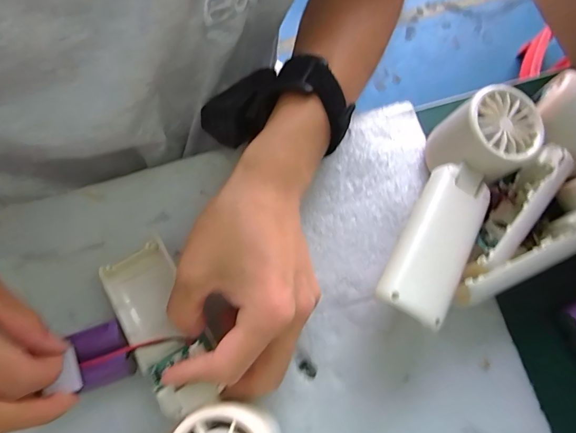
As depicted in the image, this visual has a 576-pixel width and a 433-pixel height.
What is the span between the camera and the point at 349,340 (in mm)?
240

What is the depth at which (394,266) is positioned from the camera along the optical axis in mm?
210

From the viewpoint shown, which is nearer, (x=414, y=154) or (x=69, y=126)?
(x=69, y=126)

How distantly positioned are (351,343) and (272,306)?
0.088m

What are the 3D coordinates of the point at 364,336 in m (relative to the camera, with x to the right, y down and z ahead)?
(0.051, 0.080, 0.241)

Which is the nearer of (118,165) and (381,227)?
(381,227)

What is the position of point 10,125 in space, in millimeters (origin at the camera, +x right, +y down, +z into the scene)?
(-160, -51, 221)

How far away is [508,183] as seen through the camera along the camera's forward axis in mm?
271

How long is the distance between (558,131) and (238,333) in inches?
10.33

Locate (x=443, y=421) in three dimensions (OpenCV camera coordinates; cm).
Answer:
(10.0, 13.1, 22.6)

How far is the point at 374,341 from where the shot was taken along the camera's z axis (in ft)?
0.786

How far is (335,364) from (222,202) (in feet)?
0.422

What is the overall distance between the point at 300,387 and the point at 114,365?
0.378 ft

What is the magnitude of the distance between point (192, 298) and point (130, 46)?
0.445 ft

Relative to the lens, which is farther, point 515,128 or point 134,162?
point 134,162

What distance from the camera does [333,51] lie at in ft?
0.838

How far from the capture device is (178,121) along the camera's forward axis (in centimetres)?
27.9

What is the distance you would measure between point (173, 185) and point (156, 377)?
0.419 ft

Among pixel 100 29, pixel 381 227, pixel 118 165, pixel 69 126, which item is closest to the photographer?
pixel 100 29

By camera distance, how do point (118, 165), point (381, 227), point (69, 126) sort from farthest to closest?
point (118, 165), point (381, 227), point (69, 126)

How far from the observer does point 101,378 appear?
0.216 meters

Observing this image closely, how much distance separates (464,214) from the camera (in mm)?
222

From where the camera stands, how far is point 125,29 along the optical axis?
19.7 cm
